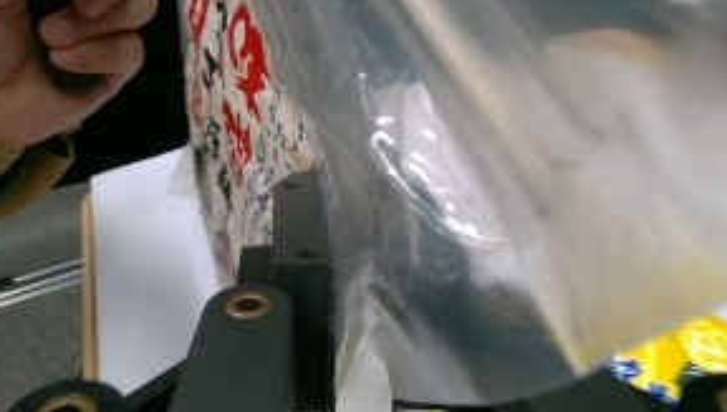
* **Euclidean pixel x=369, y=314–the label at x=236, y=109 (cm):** 9.2
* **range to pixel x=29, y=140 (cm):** 25.6
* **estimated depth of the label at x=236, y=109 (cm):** 15.0
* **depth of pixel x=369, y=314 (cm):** 7.7
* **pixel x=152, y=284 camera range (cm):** 37.1
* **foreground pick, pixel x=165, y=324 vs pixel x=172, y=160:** pixel x=165, y=324
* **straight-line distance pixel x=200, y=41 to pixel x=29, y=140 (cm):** 14.6
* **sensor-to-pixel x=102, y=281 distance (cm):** 37.8
